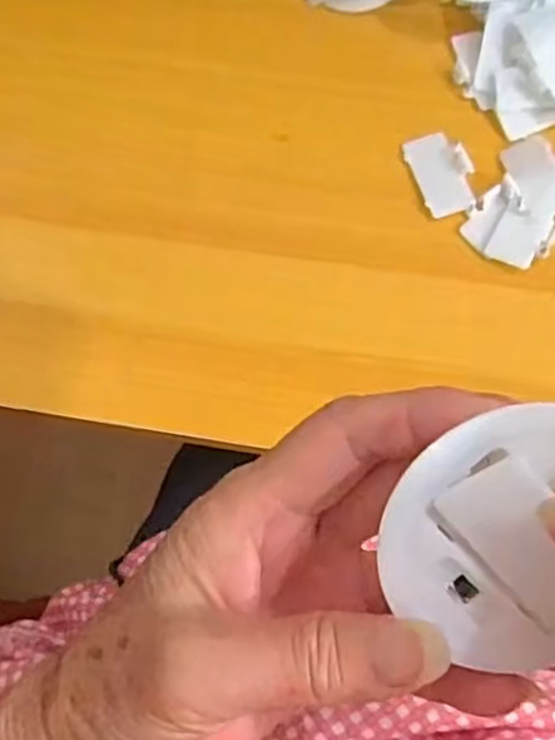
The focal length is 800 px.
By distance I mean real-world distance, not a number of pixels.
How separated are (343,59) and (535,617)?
344 millimetres

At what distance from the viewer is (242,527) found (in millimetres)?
201

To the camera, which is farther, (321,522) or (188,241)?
(188,241)

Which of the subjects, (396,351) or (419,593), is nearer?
(419,593)

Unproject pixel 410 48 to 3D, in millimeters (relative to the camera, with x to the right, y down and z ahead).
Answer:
(71, -172, 448)

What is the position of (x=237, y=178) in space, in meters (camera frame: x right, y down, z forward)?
(-0.021, -0.100, 0.431)

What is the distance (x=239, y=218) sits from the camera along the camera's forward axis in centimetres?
42.4

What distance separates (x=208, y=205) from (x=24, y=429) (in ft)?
1.957

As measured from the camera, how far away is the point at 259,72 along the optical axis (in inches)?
17.80

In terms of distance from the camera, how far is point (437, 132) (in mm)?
427

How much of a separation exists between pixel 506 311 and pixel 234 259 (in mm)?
138

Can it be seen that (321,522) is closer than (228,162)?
Yes

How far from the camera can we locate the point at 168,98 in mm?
448

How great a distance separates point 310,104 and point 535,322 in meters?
0.167

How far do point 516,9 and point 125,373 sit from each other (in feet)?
0.898

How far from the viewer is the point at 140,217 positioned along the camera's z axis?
426 mm

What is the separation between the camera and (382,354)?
0.398 metres

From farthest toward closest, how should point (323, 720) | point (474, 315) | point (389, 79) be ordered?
1. point (389, 79)
2. point (474, 315)
3. point (323, 720)

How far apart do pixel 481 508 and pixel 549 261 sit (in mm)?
252

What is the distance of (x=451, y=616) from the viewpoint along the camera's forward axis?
0.190 metres

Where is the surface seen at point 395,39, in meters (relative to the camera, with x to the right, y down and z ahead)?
(0.063, -0.178, 0.450)

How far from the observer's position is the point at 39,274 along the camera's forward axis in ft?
1.355

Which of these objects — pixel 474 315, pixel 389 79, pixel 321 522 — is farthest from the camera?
pixel 389 79
